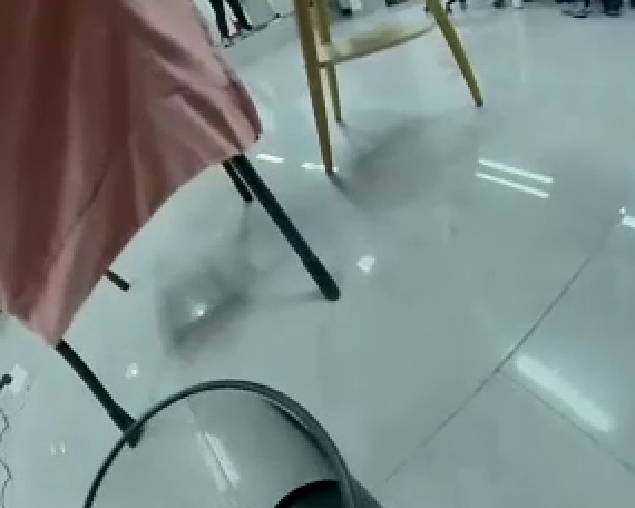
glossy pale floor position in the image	(633,301)
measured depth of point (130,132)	16.1 inches
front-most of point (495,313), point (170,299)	point (495,313)
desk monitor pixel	not in view
